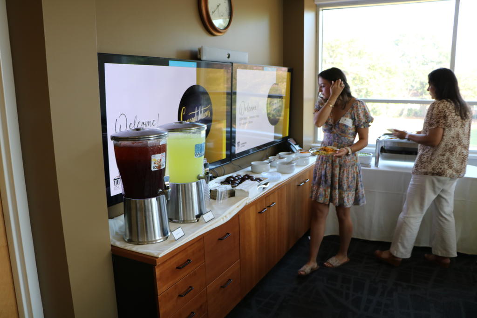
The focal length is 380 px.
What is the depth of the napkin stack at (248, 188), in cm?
224.8
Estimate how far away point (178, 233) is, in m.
1.67
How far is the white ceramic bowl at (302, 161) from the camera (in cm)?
322.3
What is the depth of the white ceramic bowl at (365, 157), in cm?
324.8
